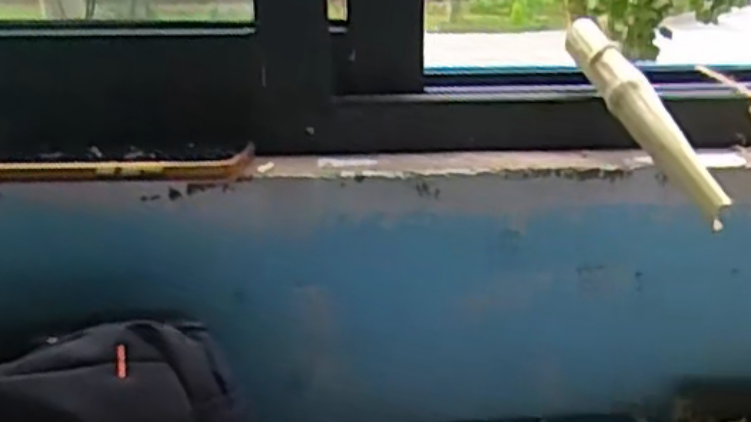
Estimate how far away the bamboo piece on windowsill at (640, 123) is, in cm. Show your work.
Opposite edges: (574, 20), (722, 228)
True size ≈ 16.9 cm
Size in the image = √((722 - 574)² + (228 - 20)²) = 255 px
Focal length ≈ 880 px
Depth = focal length × true size / size in the image = 880 × 16.9 / 255 = 58.3 cm
